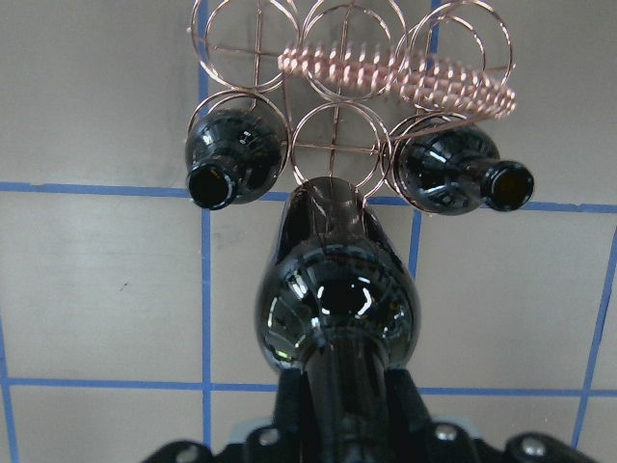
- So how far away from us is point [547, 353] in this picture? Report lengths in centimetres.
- Around 54.8 centimetres.
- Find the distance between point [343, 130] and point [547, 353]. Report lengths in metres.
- My estimate is 0.368 metres.
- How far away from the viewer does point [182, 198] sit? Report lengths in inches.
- It's 19.4 inches away.
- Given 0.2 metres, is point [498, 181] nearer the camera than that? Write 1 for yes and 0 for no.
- 0
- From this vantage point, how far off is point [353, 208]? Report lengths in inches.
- 9.3 inches from the camera.
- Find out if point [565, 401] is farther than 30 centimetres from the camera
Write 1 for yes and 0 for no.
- 1
